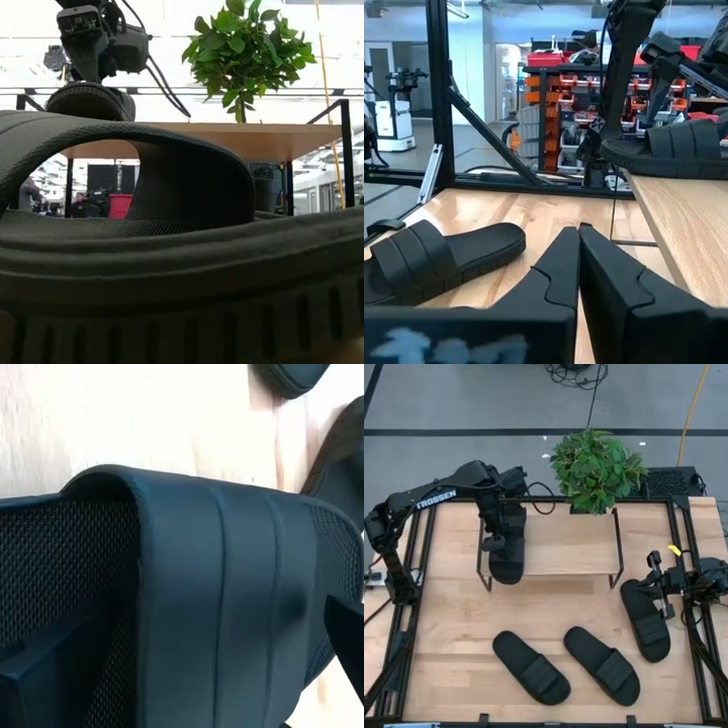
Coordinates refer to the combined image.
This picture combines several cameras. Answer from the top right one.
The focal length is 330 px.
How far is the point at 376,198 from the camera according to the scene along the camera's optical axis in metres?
2.808

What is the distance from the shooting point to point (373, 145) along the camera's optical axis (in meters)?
0.796

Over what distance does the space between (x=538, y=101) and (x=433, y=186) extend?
1882 millimetres

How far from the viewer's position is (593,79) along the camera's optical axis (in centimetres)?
212.0

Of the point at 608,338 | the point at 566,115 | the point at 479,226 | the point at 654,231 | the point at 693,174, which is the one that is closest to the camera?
the point at 608,338

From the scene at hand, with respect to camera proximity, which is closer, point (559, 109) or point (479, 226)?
point (479, 226)

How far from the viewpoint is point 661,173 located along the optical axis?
0.368m

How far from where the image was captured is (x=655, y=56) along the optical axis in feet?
1.355

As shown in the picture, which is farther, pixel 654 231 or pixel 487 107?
pixel 487 107

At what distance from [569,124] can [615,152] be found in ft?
6.041

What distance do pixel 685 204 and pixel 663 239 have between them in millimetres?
80

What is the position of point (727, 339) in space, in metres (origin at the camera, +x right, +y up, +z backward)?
(0.020, -0.017, -0.035)

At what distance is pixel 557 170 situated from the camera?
2.425 metres

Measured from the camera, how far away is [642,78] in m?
2.016

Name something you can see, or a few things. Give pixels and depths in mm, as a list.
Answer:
- slide [714, 152]: 356 mm

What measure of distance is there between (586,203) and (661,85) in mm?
320

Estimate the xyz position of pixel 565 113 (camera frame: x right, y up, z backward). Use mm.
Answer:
(135, 466, -2243)

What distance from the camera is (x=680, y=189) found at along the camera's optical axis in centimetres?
33.2
